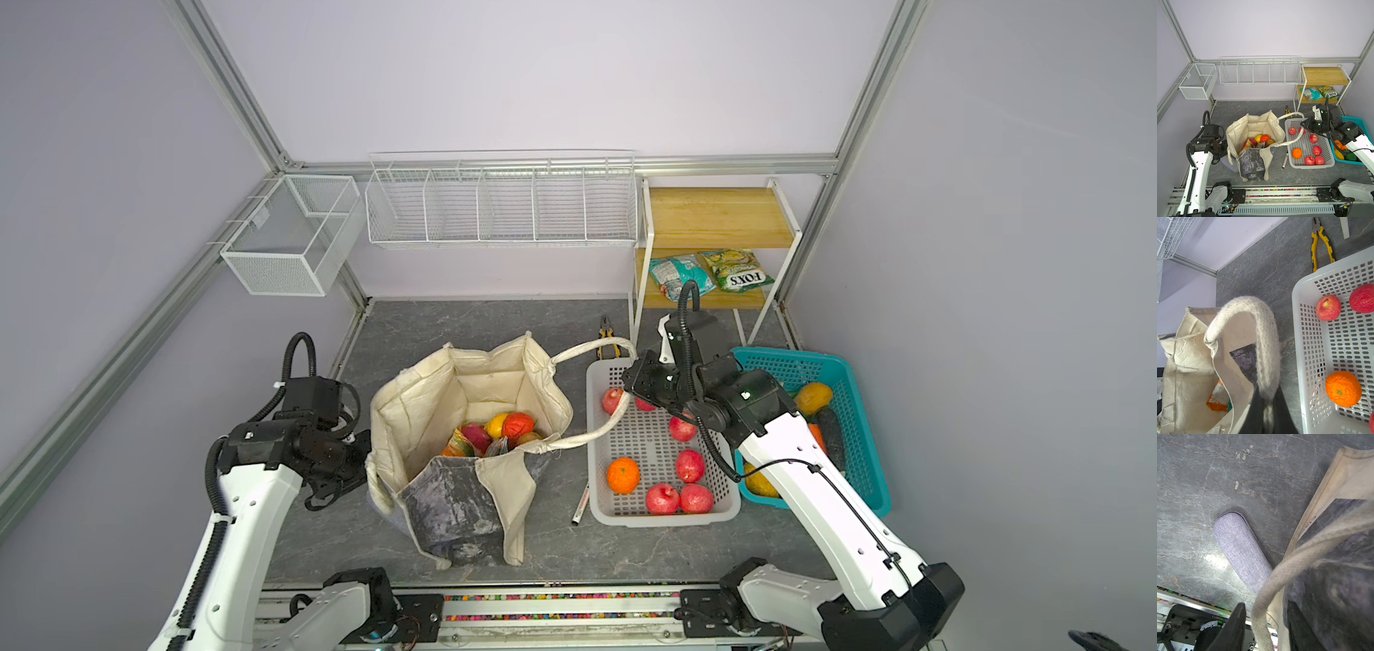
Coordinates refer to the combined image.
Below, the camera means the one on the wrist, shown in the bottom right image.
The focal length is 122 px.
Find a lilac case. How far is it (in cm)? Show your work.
Pixel: (1240, 550)
Opposite edges: (1228, 560), (1258, 543)
Size in the image = sqrt((1258 - 1228)^2 + (560 - 543)^2) = 34 px
Physical size ≈ 6.4 cm
Depth = focal length * physical size / size in the image = 122 * 6.4 / 34 = 23.0 cm
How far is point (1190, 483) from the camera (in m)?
0.214
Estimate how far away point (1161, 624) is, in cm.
24.9
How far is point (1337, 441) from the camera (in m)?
0.244
